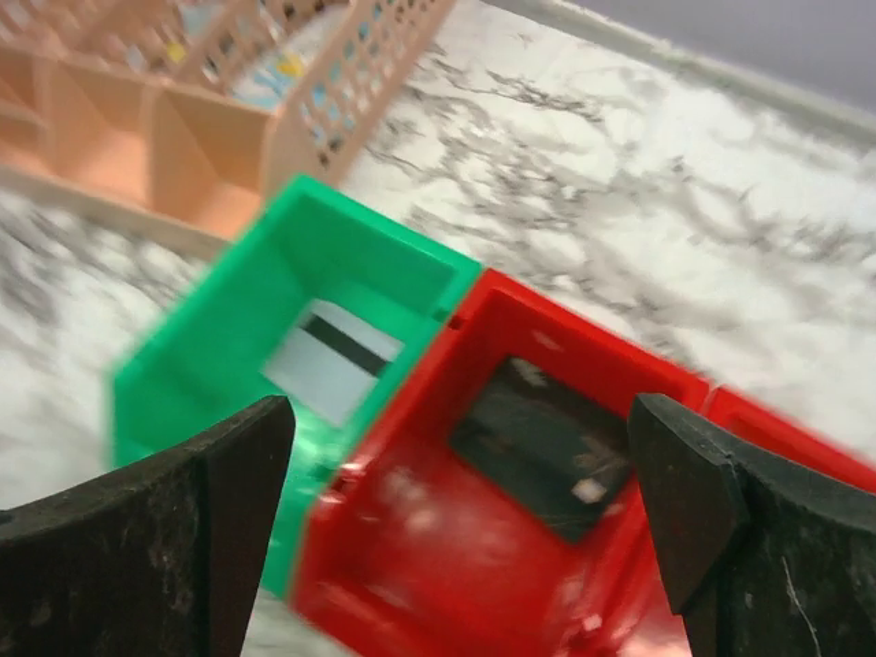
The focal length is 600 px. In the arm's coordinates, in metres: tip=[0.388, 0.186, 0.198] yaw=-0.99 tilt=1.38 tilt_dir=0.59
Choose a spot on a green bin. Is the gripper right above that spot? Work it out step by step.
Green bin: at (308, 320)
Where the gripper would land: (501, 533)
Offset right in the image ≈ -0.116 m
Offset up in the image ≈ 0.126 m
Image right, in the arm's axes = (cos(yaw), sin(yaw)) = (cos(-0.99), sin(-0.99)) = (0.549, -0.836)
Image up, in the arm's axes = (-sin(yaw), cos(yaw)) = (0.836, 0.549)
Move = offset right · image right + offset up · image up = -0.116 · (0.549, -0.836) + 0.126 · (0.836, 0.549) = (0.042, 0.166) m
New position = tip + move = (0.388, 0.186) + (0.042, 0.166) = (0.430, 0.352) m
Distance to move = √(0.042² + 0.166²) = 0.171 m
Lined up (within 0.02 m)? 0.171 ≥ 0.02, so no
